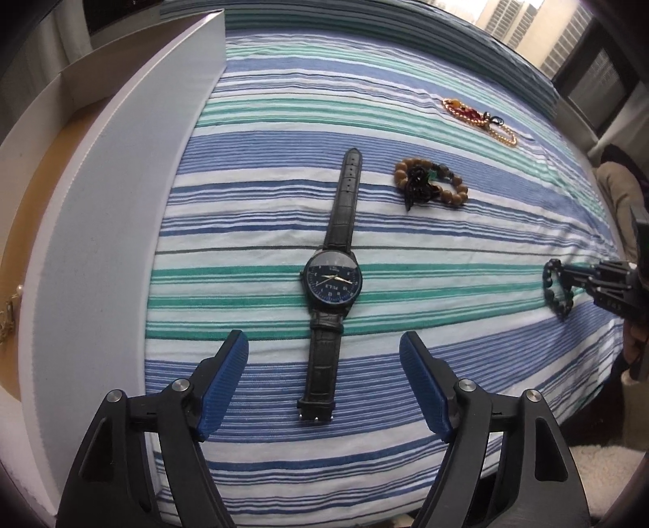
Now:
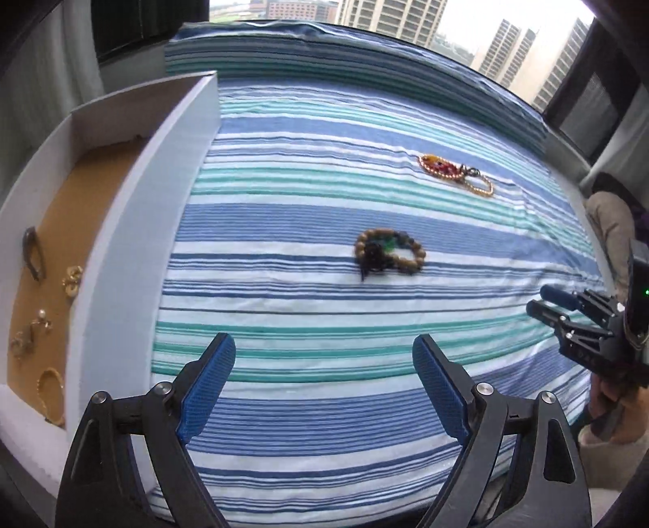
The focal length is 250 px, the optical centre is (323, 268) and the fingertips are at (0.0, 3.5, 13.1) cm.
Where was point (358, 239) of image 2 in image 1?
[397, 168]
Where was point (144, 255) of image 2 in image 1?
[136, 194]
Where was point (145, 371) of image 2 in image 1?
[138, 336]
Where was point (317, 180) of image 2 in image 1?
[341, 110]
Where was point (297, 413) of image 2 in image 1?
[342, 377]
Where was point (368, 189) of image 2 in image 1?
[397, 122]
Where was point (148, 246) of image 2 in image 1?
[141, 184]
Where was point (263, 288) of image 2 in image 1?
[290, 218]
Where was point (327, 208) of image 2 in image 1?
[357, 136]
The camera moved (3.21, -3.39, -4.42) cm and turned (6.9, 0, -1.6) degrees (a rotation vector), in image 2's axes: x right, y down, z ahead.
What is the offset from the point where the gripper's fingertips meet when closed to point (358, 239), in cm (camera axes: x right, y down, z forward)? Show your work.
In image 1: (397, 168)
Lens distortion: too large to triangulate
Depth ≈ 26.4 cm
Right of the camera = (x − centre x) × depth ÷ focal length = (358 − 323) × 26.4 ÷ 250 = 3.7 cm
Down from the camera = (y − centre y) × depth ÷ focal length = (239 − 268) × 26.4 ÷ 250 = -3.1 cm
Offset = (right, down, depth) − fingertips = (3.7, -3.1, 26.4) − (0.0, 3.5, 13.1) = (3.7, -6.6, 13.3) cm
Between the fingers? no
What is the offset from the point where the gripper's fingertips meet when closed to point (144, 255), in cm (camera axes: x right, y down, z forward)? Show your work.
In image 1: (136, 194)
Lens distortion: too large to triangulate
Depth ≈ 17.2 cm
Right of the camera ≈ -15.1 cm
Down from the camera ≈ -1.1 cm
Offset = (right, down, depth) − fingertips = (-15.1, -1.1, 17.2) − (0.0, 3.5, 13.1) = (-15.1, -4.6, 4.1) cm
Between the fingers? no
